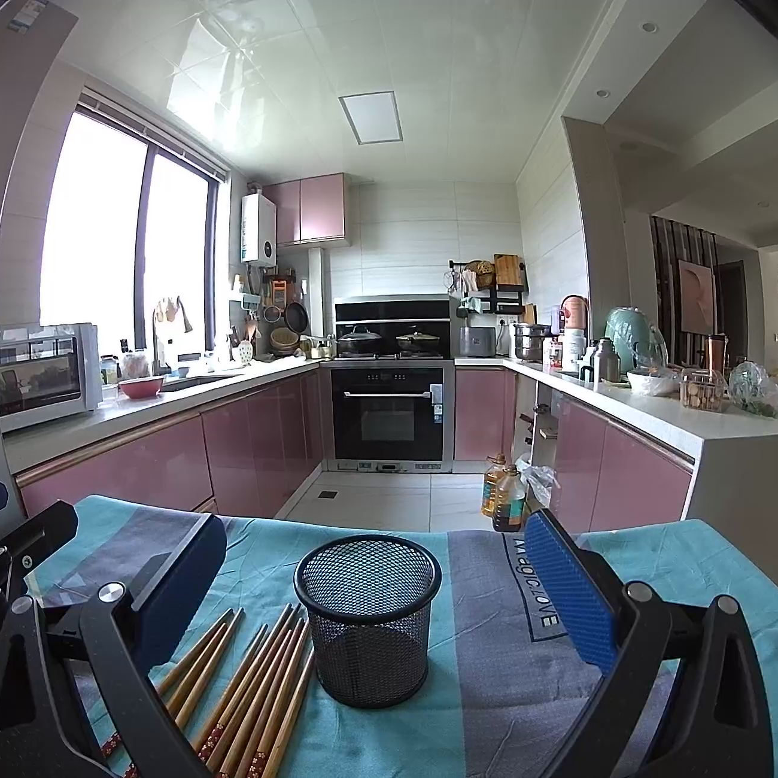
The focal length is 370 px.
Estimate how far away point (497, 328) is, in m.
2.715
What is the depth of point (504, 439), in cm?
235.6
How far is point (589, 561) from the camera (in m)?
0.077
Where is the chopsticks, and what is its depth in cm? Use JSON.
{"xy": [257, 683], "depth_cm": 20.4}
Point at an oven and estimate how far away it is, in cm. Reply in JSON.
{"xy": [389, 413], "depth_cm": 247.7}
